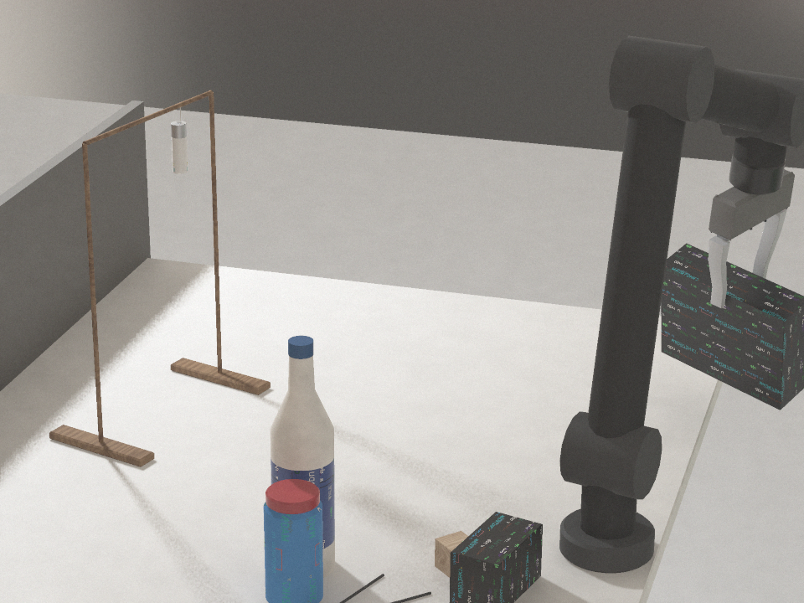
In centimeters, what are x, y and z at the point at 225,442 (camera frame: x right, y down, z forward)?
(-24.2, 19.4, 285.6)

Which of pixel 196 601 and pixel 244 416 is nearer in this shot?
pixel 196 601

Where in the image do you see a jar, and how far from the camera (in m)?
(293,543), 2.403 m

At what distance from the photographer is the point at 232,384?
3016 mm

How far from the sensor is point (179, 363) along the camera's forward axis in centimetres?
306.9

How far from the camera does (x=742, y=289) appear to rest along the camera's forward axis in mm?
2816

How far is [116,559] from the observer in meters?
2.559

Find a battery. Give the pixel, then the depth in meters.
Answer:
(179,147), 2.835 meters

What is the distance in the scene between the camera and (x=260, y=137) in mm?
7077

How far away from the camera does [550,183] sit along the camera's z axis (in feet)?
21.838

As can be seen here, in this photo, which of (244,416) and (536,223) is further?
(536,223)

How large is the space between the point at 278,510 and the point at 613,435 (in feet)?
1.364

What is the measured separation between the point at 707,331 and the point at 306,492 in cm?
73.1

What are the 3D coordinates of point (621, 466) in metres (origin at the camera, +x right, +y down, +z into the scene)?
(0.261, 0.196, 2.480)

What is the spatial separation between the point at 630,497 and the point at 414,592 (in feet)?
0.932

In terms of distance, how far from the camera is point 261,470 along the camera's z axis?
2.781 metres

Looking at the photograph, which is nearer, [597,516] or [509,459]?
[597,516]

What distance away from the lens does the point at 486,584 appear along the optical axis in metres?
2.423

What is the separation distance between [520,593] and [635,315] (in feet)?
1.175
